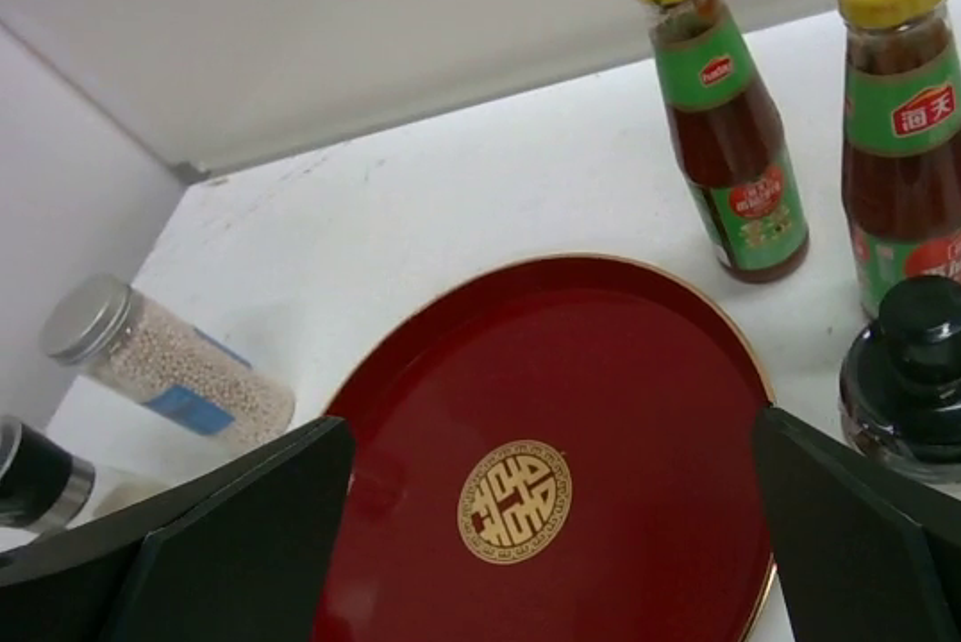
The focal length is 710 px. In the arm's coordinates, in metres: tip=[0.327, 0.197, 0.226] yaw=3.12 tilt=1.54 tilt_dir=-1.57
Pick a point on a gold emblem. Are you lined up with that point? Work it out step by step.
Gold emblem: at (517, 496)
Where the gripper would land if lowered vertically: (753, 636)
Gap right in the image: about -0.120 m
Gap up in the image: about 0.091 m
Image right, in the arm's axes = (cos(yaw), sin(yaw)) = (cos(3.12), sin(3.12)) = (-1.000, 0.022)
Image up, in the arm's axes = (-sin(yaw), cos(yaw)) = (-0.022, -1.000)
Move = gap right * image right + gap up * image up = -0.120 * (-1.000, 0.022) + 0.091 * (-0.022, -1.000) = (0.118, -0.094) m
Target = tip + move = (0.327, 0.197) + (0.118, -0.094) = (0.445, 0.103) m
Length of the move = sqrt(0.118^2 + (-0.094)^2) = 0.151 m
Lined up (within 0.02 m)? 0.151 >= 0.02, so no
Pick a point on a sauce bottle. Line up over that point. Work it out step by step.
Sauce bottle: at (726, 126)
Where the gripper would land if lowered vertically: (753, 636)
Gap right in the image: about 0.041 m (as if seen from straight overhead; perspective puts the point's pixel left of the landing spot)
Gap up in the image: about 0.189 m
Image right, in the arm's axes = (cos(yaw), sin(yaw)) = (cos(3.12), sin(3.12)) = (-1.000, 0.022)
Image up, in the arm's axes = (-sin(yaw), cos(yaw)) = (-0.022, -1.000)
Move = gap right * image right + gap up * image up = 0.041 * (-1.000, 0.022) + 0.189 * (-0.022, -1.000) = (-0.045, -0.188) m
Target = tip + move = (0.327, 0.197) + (-0.045, -0.188) = (0.282, 0.009) m
Length of the move = sqrt((-0.045)^2 + (-0.188)^2) = 0.193 m
Lined up already (within 0.02 m)? 0.193 >= 0.02, so no
